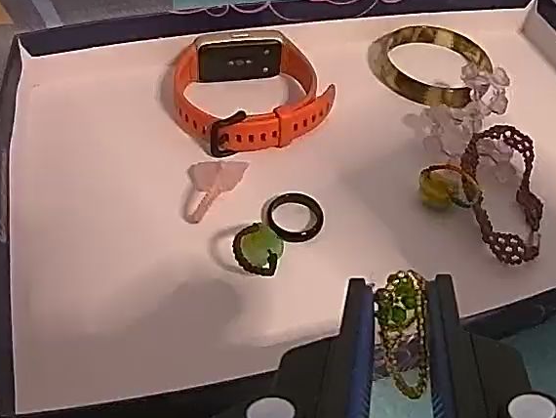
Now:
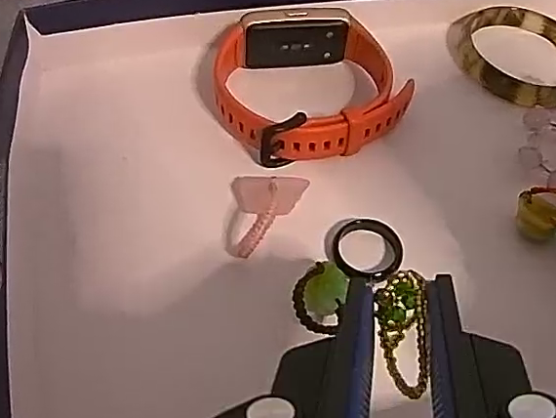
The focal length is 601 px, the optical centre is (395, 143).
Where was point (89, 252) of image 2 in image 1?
[74, 223]
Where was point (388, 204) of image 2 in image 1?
[313, 182]
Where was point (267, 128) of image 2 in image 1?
[215, 123]
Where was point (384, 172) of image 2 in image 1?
[310, 157]
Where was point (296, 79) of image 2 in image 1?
[240, 89]
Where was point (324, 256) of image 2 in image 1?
[259, 219]
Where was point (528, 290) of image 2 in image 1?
[428, 247]
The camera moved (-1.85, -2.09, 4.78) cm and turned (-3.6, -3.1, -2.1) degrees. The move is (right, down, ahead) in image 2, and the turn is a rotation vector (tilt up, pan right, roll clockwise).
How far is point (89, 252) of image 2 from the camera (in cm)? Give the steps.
In image 1: (74, 223)
Lens distortion: too large to triangulate
Depth ≈ 16.7 cm
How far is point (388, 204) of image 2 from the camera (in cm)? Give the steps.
In image 1: (313, 182)
Lens distortion: small
Without the rotation = (313, 182) rotated by (3.6, 3.1, 2.1) degrees = (345, 142)
Parallax in y = 142 − 204 = -62 px
Pixels from centre = 142 − 143 = -1 px
Depth = (focal length × move down − pixels from centre × move ahead) ÷ parallax = (601 × (-2.09) − (-1) × 4.78) ÷ (-62) = (-1256.09 − (-4.78)) ÷ (-62) = -1251.31 ÷ (-62) = 20.2 cm
